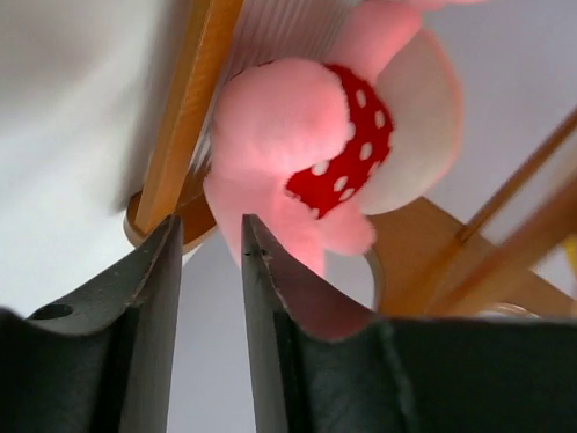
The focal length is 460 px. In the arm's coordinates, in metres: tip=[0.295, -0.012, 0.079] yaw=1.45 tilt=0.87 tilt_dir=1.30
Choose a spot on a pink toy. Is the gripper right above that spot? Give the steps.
Pink toy: at (321, 146)
Going straight down, the gripper lands at: (81, 117)
Error right in the image ≈ 0.051 m
Error up in the image ≈ -0.003 m
Image right, in the arm's axes = (cos(yaw), sin(yaw)) = (cos(1.45), sin(1.45)) = (0.121, 0.993)
Image up, in the arm's axes = (-sin(yaw), cos(yaw)) = (-0.993, 0.121)
Move = error right × image right + error up × image up = 0.051 × (0.121, 0.993) + (-0.003) × (-0.993, 0.121) = (0.009, 0.050) m
New position = tip + move = (0.295, -0.012) + (0.009, 0.050) = (0.304, 0.038) m
Distance to move = √(0.009² + 0.050²) = 0.051 m
Lined up (within 0.02 m)? 0.051 ≥ 0.02, so no
